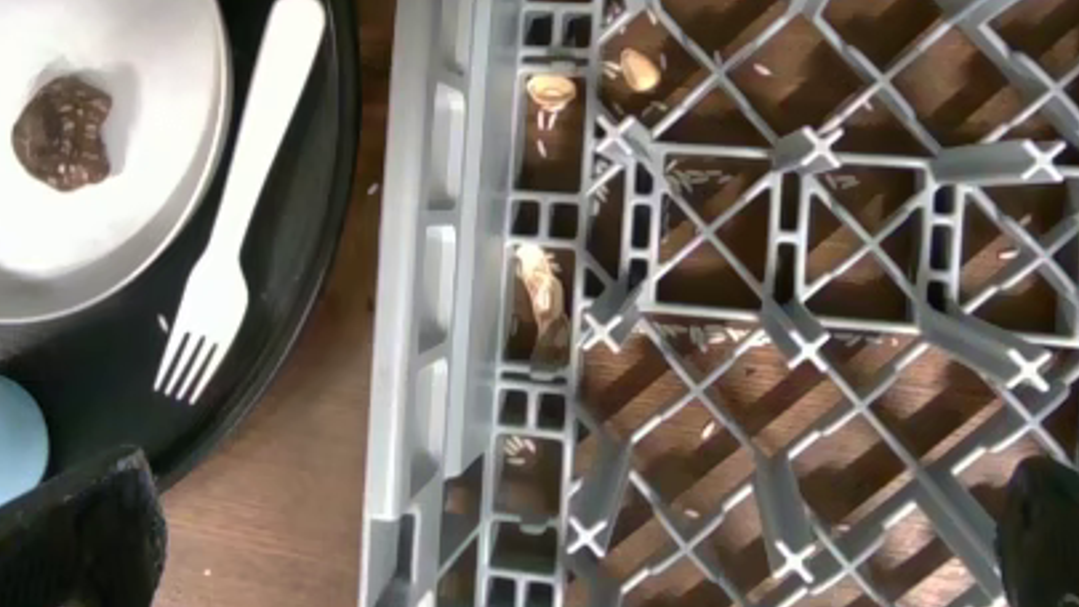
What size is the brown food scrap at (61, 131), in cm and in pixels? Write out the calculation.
Actual size ~ 4.5 cm
Edge pixels: (61, 78), (61, 190)
Size in the image = 190 - 78 = 112 px
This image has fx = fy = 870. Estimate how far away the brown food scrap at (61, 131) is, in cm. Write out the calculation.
Distance = focal length * actual size / size in the image = 870 * 4.5 / 112 = 35.0 cm
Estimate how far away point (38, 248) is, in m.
0.348
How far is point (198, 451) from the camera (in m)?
0.323
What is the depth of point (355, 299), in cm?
33.2
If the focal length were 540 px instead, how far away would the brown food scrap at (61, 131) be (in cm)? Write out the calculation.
Distance = focal length * actual size / size in the image = 540 * 4.5 / 112 = 21.7 cm
